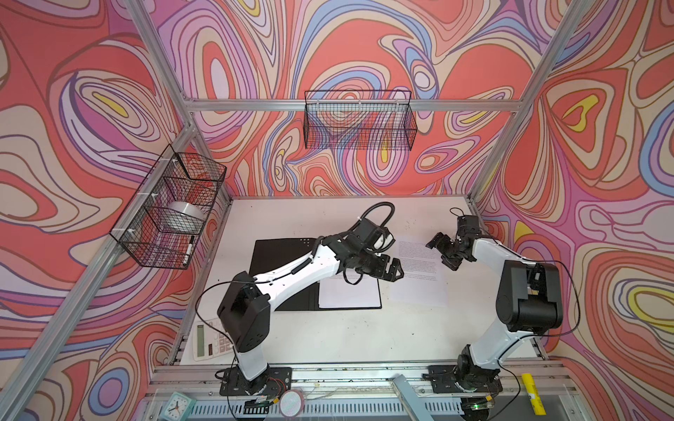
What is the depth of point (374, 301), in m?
0.904
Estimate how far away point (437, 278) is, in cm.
97.3
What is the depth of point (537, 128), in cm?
87.2
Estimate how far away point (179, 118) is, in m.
0.912
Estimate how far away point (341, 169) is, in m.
1.169
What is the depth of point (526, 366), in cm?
79.4
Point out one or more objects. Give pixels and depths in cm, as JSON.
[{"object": "pink tape roll", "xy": [289, 399], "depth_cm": 67.4}, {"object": "green alarm clock", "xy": [182, 405], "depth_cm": 69.0}, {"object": "white tape roll in basket", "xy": [187, 208], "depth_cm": 73.9}, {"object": "grey metal bar front", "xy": [402, 385], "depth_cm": 71.2}]
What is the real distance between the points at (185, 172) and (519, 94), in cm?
121.1
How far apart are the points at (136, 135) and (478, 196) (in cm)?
135.8
